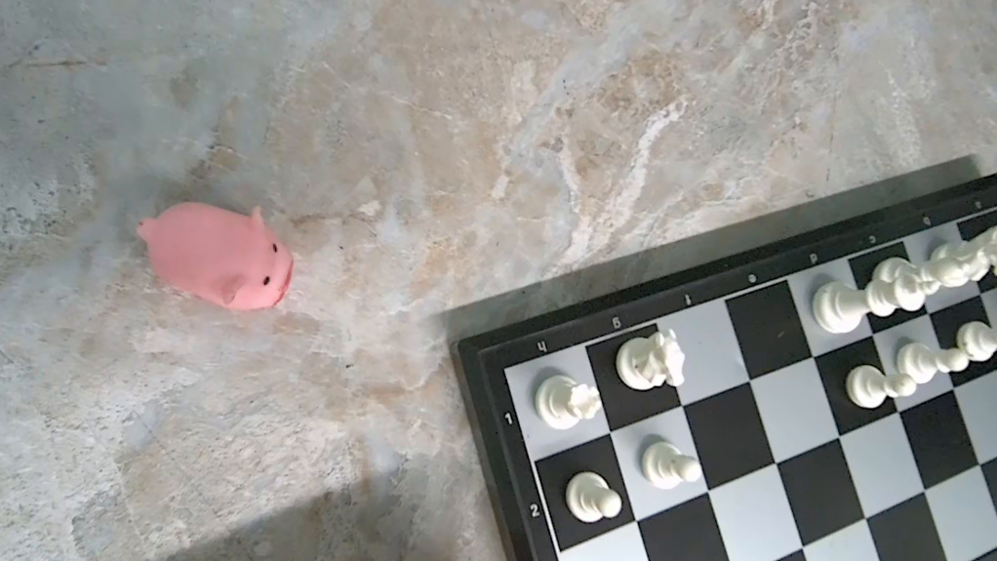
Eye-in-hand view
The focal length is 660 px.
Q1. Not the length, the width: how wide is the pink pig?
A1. 0.030 m

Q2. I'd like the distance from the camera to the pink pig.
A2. 0.217 m

